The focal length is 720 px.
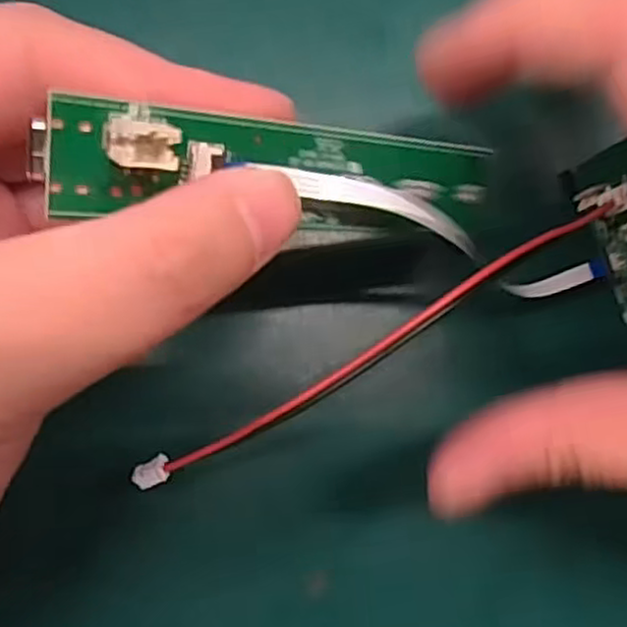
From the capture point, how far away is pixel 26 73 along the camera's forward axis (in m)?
0.11

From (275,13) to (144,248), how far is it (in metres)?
0.11

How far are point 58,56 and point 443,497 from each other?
9.7 cm

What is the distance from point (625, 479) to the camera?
124mm

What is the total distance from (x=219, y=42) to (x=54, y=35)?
7.1cm

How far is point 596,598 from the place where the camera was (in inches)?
6.95

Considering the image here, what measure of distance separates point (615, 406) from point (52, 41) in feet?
0.36

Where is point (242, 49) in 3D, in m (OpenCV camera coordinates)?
(-0.017, -0.063, 0.180)

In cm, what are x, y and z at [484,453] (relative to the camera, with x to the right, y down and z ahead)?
(3.1, 2.6, 12.9)

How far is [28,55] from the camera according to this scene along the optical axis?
11.0 cm

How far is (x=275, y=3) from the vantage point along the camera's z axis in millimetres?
184

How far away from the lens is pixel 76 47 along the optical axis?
0.11 meters

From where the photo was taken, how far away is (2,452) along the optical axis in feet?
0.33

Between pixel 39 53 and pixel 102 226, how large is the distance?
3.2 cm

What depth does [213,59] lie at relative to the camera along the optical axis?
178mm

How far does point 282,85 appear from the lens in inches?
7.08

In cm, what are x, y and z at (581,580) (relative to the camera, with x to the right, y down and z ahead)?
(6.9, 6.8, 17.7)
